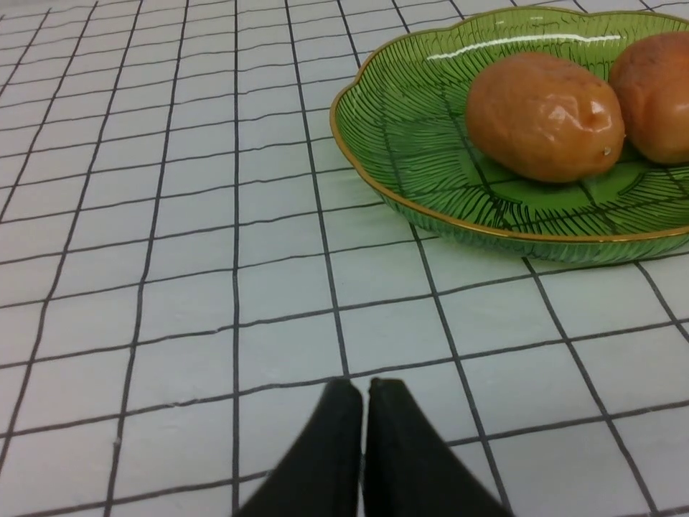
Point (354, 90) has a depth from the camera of 40 cm.
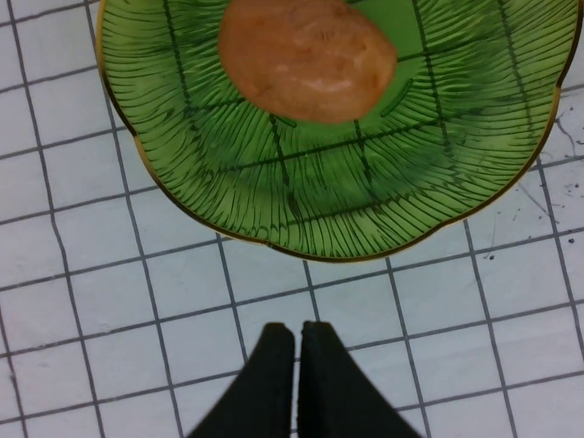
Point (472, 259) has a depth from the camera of 32 cm.
